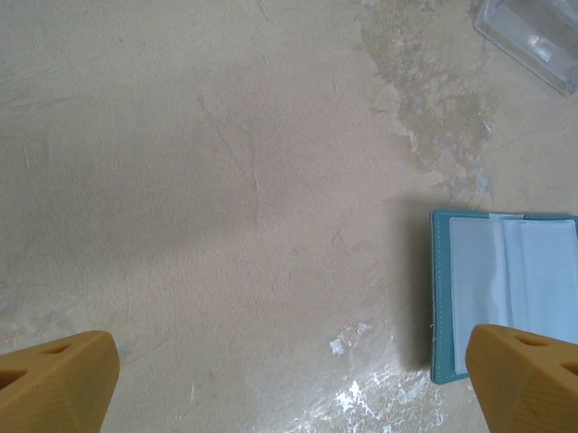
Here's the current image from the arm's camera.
Based on this photo, what's the distance between the case near (x=532, y=36) and the open card holder near (x=505, y=289)?
Answer: 8.4 inches
hey which is further back, point (x=312, y=208) or the case near (x=532, y=36)
Answer: the case near (x=532, y=36)
Estimate how far from the lens point (x=204, y=202) is.
Answer: 7.7 inches
How far does the camera sit from the open card holder near (x=505, y=289)?
Answer: 9.5 inches
Relative to the camera, is point (x=510, y=341) nearer than point (x=107, y=263)?
Answer: yes
Say whether point (x=434, y=302) is located less than 3.5 inches from the camera that shot this.
Answer: no
